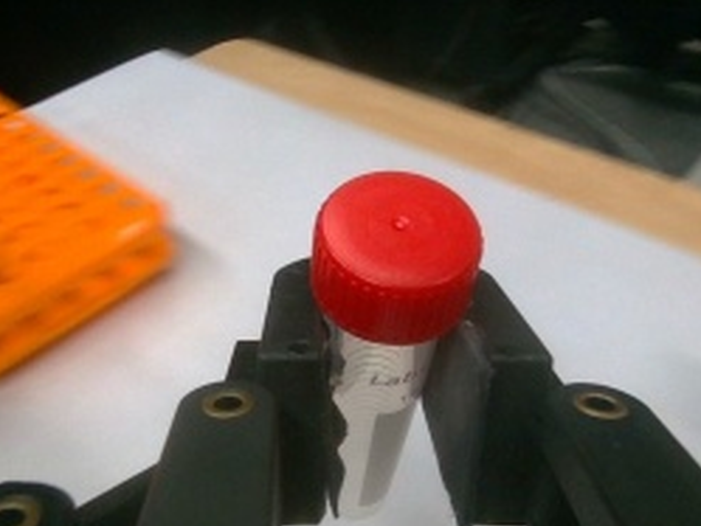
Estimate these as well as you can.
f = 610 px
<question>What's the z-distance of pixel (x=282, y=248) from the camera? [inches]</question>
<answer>approx. 14.2 in</answer>
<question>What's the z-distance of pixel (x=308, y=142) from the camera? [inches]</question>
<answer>approx. 17.6 in</answer>
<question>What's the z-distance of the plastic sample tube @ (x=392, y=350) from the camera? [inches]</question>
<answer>approx. 3.1 in</answer>
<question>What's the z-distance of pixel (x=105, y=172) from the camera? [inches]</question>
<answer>approx. 13.3 in</answer>
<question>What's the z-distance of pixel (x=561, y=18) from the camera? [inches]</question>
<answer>approx. 71.3 in</answer>
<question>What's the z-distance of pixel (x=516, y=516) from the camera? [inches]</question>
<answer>approx. 3.1 in</answer>
